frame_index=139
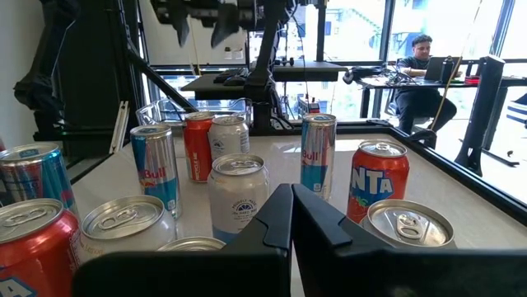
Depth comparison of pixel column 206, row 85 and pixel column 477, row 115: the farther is pixel column 477, row 115.
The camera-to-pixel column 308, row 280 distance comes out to 0.08 meters.
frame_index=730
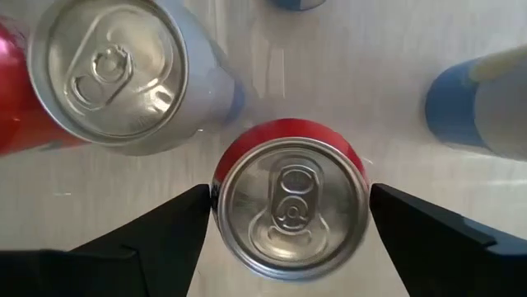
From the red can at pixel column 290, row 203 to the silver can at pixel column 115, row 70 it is 0.08 meters.
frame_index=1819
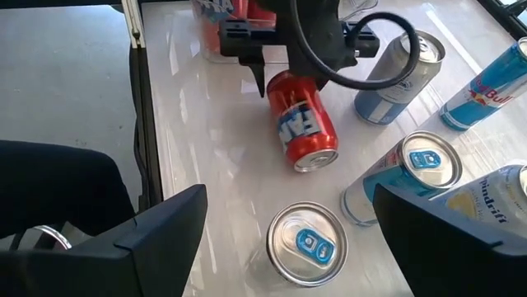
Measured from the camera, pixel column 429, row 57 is 0.29 meters away.
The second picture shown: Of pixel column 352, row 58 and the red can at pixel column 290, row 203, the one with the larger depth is pixel column 352, row 58.
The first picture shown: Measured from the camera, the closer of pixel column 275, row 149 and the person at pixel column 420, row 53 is pixel column 275, row 149.
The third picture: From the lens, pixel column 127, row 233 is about 0.06 meters away.
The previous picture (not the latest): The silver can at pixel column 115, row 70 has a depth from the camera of 0.09 meters.
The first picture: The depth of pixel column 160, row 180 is 0.35 meters.
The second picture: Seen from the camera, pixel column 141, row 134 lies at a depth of 0.10 meters.
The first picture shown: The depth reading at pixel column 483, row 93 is 2.17 meters.
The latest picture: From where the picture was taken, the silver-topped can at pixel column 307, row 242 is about 0.17 meters away.
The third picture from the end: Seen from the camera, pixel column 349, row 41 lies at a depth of 3.15 meters.
